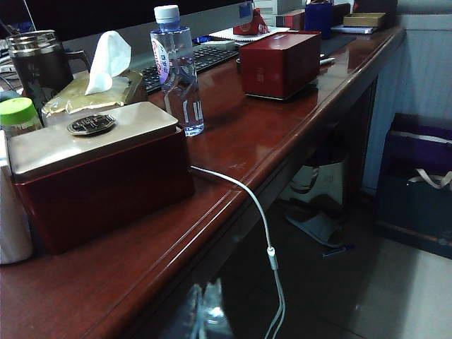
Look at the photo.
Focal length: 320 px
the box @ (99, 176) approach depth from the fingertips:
0.187 metres
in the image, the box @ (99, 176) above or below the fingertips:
Above
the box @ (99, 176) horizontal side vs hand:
Left
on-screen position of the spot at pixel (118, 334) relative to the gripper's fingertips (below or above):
Below
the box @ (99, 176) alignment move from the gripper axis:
Left 0.117 metres, then down 0.082 metres
